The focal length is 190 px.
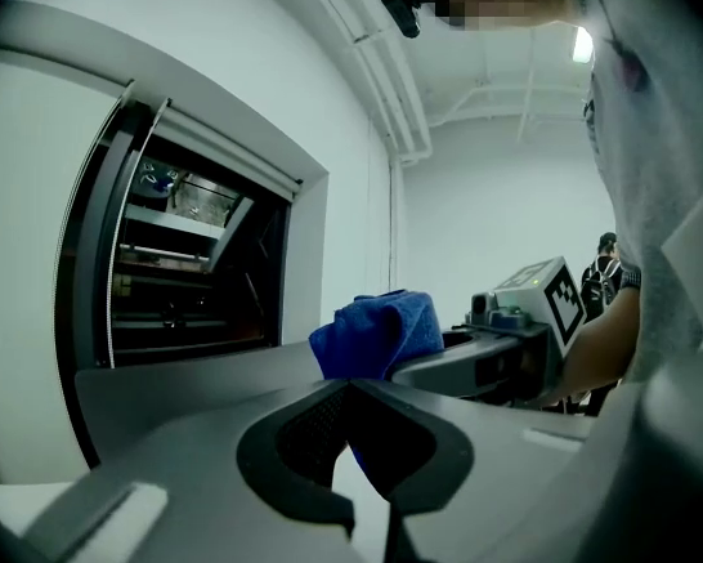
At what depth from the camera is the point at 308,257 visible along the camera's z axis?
0.88 metres

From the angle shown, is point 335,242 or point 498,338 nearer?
point 498,338

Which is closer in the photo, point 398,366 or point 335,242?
point 398,366

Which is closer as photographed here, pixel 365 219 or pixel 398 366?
pixel 398 366

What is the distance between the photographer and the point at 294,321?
2.903 ft

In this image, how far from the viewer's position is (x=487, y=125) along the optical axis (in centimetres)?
165.6

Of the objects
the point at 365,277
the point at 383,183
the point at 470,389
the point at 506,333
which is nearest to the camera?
the point at 470,389

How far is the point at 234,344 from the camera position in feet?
2.56

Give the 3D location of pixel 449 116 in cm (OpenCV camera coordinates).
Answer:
(109.2, -182.6, 163.5)

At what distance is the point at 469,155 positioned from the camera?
5.756 feet

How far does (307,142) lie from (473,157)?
1981 millimetres

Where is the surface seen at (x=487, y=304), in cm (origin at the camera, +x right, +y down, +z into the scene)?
(12.8, 2.2, 16.2)

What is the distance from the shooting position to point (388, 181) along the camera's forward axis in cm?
183.7

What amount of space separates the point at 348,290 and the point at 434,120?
7.037ft

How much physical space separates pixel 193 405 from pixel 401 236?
1909mm

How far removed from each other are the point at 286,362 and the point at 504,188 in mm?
2361

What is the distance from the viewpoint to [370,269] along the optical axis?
1.36 m

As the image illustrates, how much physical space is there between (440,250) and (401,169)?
1001 mm

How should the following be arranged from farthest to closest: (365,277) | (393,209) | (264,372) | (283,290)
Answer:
(393,209) > (365,277) > (283,290) > (264,372)

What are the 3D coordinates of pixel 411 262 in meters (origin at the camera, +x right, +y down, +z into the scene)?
(0.625, -0.203, 1.975)

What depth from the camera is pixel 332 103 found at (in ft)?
3.07

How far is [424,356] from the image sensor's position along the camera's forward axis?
0.12 metres

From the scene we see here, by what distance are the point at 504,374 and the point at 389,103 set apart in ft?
6.59
